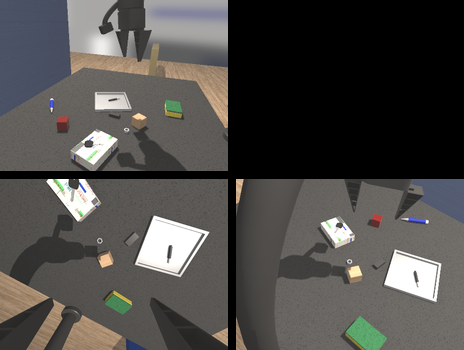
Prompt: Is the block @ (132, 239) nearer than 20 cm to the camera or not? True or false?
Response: False

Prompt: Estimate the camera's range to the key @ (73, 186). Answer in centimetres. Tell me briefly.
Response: 23.1 cm, roughly.

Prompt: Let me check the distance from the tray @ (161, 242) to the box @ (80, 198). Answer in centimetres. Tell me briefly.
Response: The distance is about 25.4 cm.

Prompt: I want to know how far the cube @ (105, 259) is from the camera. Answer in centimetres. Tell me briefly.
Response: Somewhere near 29.4 cm.

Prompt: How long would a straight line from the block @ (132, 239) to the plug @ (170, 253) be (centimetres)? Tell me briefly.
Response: Close to 12.5 cm.

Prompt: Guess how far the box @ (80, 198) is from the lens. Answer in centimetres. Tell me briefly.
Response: That's 24.3 cm.

